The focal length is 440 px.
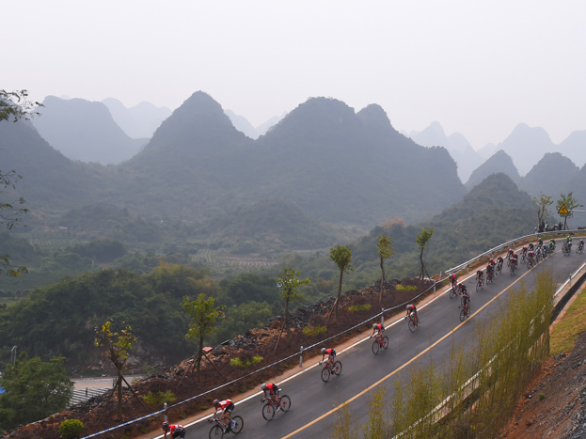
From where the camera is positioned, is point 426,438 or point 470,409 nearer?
point 426,438

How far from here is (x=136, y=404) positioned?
15585mm

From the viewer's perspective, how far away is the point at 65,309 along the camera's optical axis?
5747 centimetres

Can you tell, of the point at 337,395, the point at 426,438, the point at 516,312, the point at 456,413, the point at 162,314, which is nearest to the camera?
the point at 426,438

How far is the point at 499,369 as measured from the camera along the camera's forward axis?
12.5 metres

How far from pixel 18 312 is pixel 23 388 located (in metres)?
39.9

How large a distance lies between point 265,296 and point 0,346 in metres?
34.4

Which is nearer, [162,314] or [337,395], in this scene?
[337,395]

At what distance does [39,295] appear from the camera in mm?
57447

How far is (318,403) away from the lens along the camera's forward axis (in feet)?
52.5

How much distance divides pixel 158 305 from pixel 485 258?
4311 centimetres

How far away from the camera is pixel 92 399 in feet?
53.4

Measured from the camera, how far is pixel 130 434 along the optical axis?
46.4 feet

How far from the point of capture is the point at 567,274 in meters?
31.3

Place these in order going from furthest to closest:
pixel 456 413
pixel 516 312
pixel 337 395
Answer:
pixel 337 395
pixel 516 312
pixel 456 413

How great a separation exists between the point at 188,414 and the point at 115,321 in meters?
45.9

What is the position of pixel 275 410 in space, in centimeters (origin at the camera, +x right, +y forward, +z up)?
(-61, 1517, -659)

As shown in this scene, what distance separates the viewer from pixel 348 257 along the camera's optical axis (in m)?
23.9

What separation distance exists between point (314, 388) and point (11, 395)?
14550 millimetres

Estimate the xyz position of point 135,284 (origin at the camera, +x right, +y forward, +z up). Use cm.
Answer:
(-2329, 6551, -965)

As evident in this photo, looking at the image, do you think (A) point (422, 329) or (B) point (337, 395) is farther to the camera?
(A) point (422, 329)

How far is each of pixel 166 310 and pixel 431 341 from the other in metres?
46.9

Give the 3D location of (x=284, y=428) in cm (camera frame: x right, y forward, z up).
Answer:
(-28, 1452, -689)
